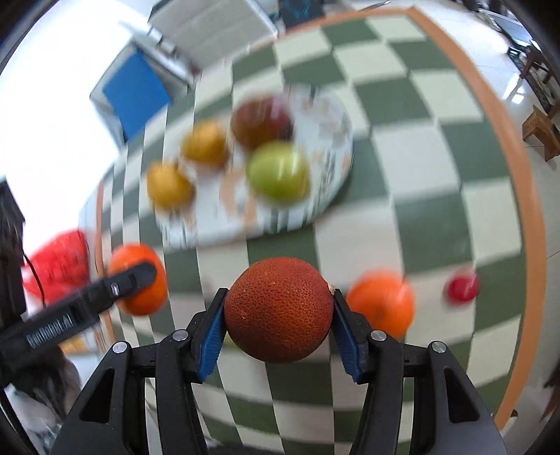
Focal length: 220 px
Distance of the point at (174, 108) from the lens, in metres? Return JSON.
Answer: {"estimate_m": 0.328}
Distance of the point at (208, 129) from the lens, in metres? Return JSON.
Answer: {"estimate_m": 0.211}
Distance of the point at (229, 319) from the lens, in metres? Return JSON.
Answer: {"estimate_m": 0.093}
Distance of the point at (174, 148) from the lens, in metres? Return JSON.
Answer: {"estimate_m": 0.311}
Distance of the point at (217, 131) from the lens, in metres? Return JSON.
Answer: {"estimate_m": 0.215}
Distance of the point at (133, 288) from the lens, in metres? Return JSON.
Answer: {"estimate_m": 0.115}
